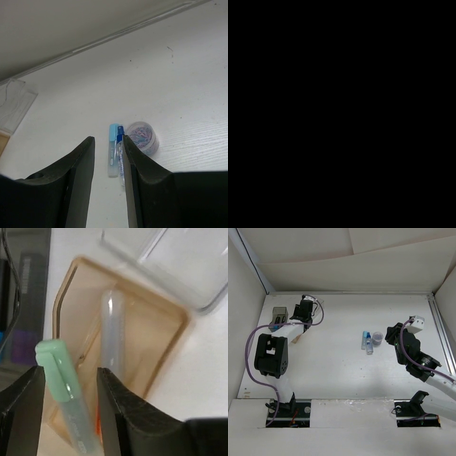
- Which one are the fingertips closer to: the purple marker at (24,345) or the green marker at (57,363)?
- the green marker
